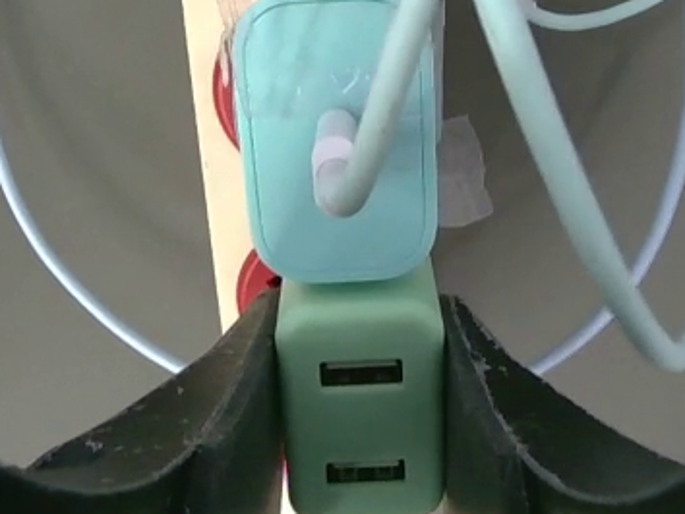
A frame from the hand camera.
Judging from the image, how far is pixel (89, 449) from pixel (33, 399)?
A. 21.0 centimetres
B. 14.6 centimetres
B
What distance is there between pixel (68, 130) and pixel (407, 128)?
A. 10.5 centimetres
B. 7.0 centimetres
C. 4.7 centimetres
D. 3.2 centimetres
A
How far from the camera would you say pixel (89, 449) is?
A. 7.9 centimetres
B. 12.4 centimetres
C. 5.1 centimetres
A
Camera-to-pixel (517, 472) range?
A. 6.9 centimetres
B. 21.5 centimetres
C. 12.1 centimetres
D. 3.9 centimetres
A
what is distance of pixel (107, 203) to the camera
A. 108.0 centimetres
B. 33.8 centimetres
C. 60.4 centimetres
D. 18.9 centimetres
D
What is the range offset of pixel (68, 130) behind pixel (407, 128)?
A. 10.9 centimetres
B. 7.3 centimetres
B
